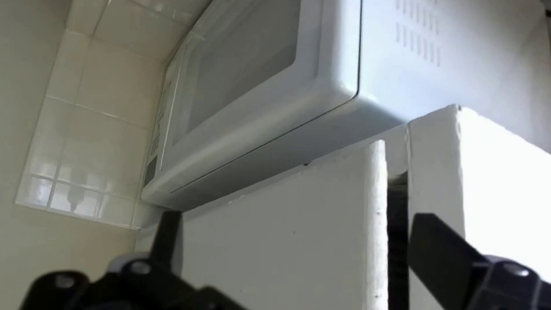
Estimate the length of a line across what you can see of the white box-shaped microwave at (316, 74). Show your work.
Real size ≈ 60.9 cm
Edge pixels: (162, 96), (548, 43)
Apparent size = √((548 - 162)² + (96 - 43)²) = 390 px
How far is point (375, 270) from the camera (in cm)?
24.0
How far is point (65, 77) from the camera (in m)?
0.818
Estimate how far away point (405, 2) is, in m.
0.438
